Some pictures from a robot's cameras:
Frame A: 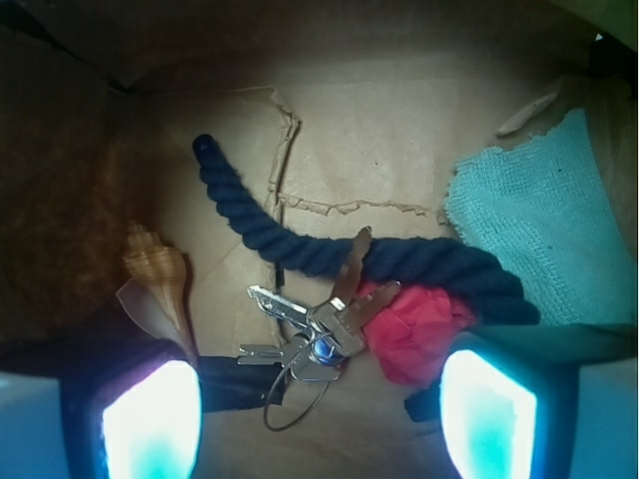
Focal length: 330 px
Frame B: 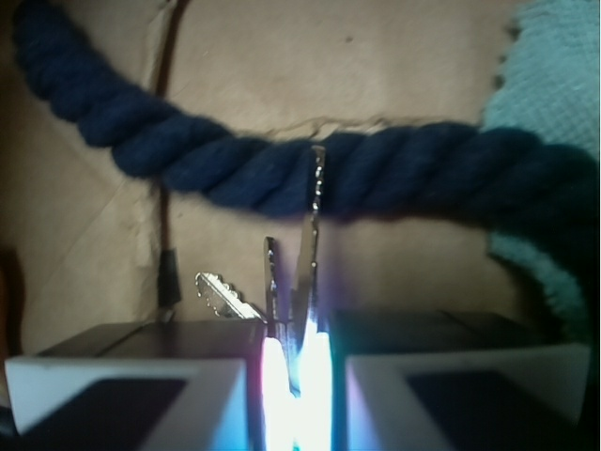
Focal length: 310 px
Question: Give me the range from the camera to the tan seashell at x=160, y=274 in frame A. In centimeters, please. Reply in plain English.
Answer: Measured from the camera, the tan seashell at x=160, y=274 in frame A is 15.4 centimeters away.

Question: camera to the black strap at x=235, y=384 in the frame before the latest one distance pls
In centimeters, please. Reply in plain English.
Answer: Seen from the camera, the black strap at x=235, y=384 in the frame before the latest one lies at a depth of 16.6 centimeters.

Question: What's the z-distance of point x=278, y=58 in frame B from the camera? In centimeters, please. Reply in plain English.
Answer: The depth of point x=278, y=58 in frame B is 7.2 centimeters.

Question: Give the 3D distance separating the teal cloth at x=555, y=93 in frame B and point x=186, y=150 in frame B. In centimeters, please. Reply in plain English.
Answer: The segment joining the teal cloth at x=555, y=93 in frame B and point x=186, y=150 in frame B has a length of 8.5 centimeters.

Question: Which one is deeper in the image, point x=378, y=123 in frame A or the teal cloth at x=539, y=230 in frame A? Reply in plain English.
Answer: Of the teal cloth at x=539, y=230 in frame A and point x=378, y=123 in frame A, the more distant from the viewpoint is point x=378, y=123 in frame A.

